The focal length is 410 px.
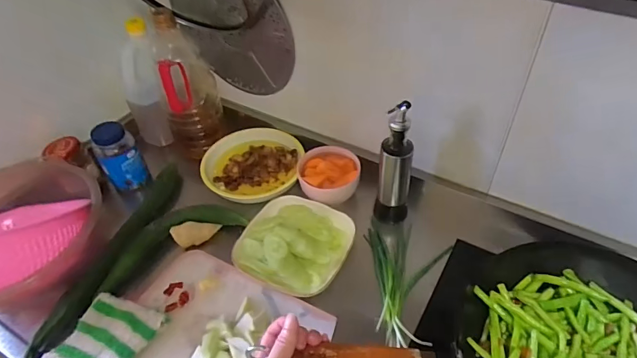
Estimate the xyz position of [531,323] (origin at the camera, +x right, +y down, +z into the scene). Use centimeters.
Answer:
(25.5, 17.3, 47.2)

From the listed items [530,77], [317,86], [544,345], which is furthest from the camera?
[317,86]

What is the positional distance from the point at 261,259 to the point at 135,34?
47.9 centimetres

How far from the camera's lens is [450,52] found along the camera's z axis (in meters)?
0.632

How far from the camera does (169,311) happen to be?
63.6cm

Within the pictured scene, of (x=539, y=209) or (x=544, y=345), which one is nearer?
(x=544, y=345)

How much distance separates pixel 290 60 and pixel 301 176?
0.215 meters

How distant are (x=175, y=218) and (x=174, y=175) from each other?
151mm

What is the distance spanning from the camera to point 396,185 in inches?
27.20

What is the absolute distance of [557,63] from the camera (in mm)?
537

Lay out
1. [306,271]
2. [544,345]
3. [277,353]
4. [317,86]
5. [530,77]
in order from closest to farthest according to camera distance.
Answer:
[277,353]
[544,345]
[530,77]
[306,271]
[317,86]

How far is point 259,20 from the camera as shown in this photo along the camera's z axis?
28.79 inches

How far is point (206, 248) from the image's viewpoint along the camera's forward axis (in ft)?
2.383

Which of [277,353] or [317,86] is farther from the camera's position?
[317,86]

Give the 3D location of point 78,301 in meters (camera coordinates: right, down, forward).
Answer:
(-0.363, 0.187, 0.659)

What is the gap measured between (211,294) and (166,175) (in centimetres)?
29.4

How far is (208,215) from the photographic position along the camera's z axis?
745 millimetres

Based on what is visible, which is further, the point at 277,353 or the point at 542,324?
the point at 542,324

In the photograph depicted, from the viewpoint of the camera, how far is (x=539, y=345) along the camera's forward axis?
1.513ft

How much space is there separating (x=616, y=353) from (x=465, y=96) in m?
0.404

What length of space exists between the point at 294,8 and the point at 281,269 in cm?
43.1

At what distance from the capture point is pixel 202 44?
2.773 ft

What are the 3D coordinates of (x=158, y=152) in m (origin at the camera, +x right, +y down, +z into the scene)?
(-0.346, -0.058, 0.934)
